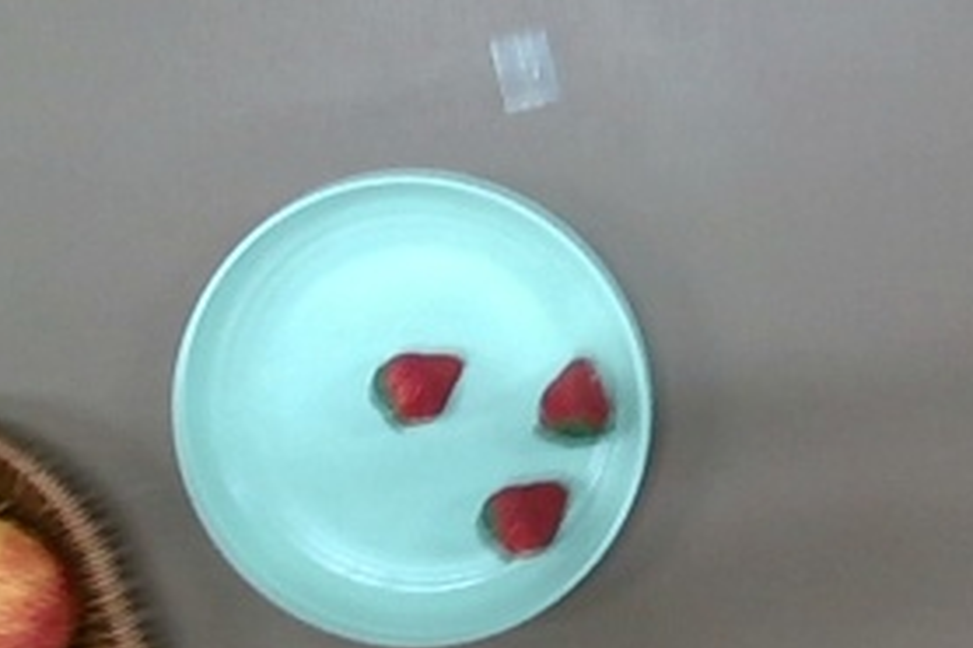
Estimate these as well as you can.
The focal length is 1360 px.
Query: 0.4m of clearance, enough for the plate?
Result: yes
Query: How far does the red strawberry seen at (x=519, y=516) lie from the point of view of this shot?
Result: approximately 0.563m
